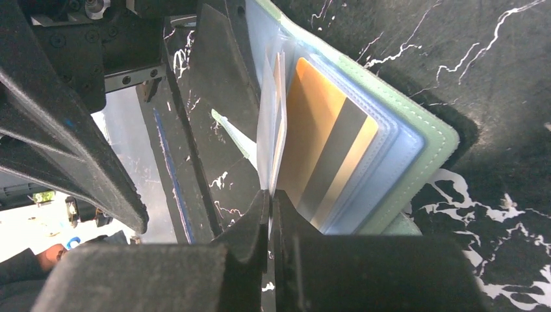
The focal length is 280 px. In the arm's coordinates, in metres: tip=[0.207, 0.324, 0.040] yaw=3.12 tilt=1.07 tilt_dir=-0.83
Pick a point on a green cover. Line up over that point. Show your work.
Green cover: pixel (440, 136)
Spot straight below the gripper: (308, 185)
Error right in the picture ≈ 0.074 m
Error up in the picture ≈ 0.037 m
Picture right, in the arm's axes = (cos(yaw), sin(yaw)) = (cos(3.12), sin(3.12)) = (-1.000, 0.022)
Picture up, in the arm's axes = (-sin(yaw), cos(yaw)) = (-0.022, -1.000)
Move = error right × picture right + error up × picture up = 0.074 × (-1.000, 0.022) + 0.037 × (-0.022, -1.000) = (-0.075, -0.035) m
Goal = tip + move = (0.207, 0.324) + (-0.075, -0.035) = (0.132, 0.289) m
Distance to move = √((-0.075)² + (-0.035)²) = 0.083 m
Lined up before the move (within 0.02 m)? 0.083 ≥ 0.02, so no
